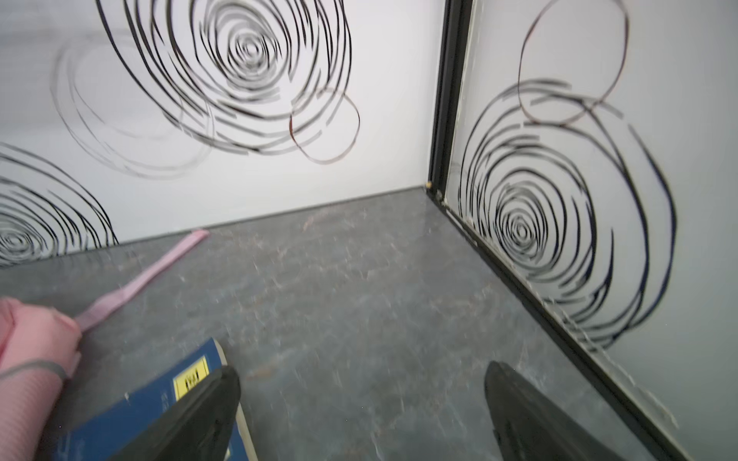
Prompt: If this scene were split into depth-ordered layers for compositing, would the layer for the pink strap at 116,298 sit below the layer for the blue book at 96,440?
Response: yes

Prompt: To stretch a string straight from the camera to one object, which needs the longer string, the pink strap at 116,298 or the blue book at 96,440?
Response: the pink strap

Prompt: If the pink strap at 116,298 were knocked straight sideways toward the closer of the photo's left and right edges, which edge would it head for, left or right?
Response: left

Prompt: Is the blue book at 96,440 in the direction the gripper goes when it moves left in the camera image?
Response: yes

